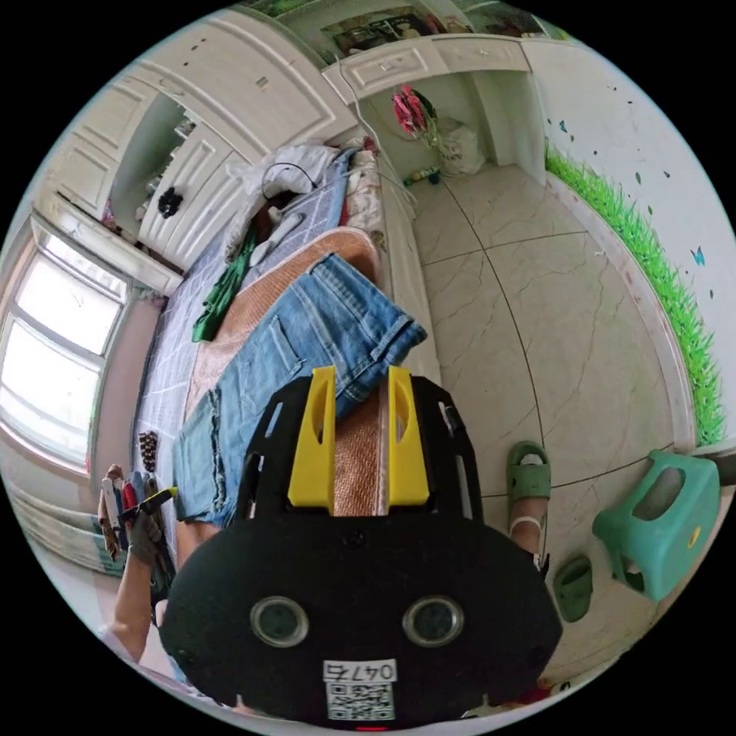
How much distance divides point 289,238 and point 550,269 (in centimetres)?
102.1

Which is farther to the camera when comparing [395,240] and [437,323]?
[437,323]

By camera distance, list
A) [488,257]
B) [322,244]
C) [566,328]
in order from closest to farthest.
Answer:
[322,244] → [566,328] → [488,257]

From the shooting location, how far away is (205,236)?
102.6 cm

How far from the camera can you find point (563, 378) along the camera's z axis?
22.19 inches

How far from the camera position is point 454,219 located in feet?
3.167

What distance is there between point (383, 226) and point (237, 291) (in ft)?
1.652

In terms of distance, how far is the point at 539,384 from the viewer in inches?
23.73

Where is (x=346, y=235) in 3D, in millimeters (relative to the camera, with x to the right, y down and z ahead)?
(-45, -272, 398)

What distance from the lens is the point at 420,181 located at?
3.937 ft

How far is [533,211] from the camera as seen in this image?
0.765 m

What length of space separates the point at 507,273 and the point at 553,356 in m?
0.401

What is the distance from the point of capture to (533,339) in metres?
0.652

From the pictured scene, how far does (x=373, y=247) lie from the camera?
1.174ft

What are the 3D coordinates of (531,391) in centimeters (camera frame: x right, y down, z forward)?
(55.6, 7.8, 61.0)

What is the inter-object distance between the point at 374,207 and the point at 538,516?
0.943 metres

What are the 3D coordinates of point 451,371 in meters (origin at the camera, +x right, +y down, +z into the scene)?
(0.308, 0.012, 0.762)

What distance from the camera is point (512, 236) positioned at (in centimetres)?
79.2

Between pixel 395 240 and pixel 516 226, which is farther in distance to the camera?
pixel 516 226

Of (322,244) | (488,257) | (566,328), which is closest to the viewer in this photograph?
(322,244)

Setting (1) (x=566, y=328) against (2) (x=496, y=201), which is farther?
(2) (x=496, y=201)

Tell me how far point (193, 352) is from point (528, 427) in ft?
4.073

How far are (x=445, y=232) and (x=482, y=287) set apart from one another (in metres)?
0.414
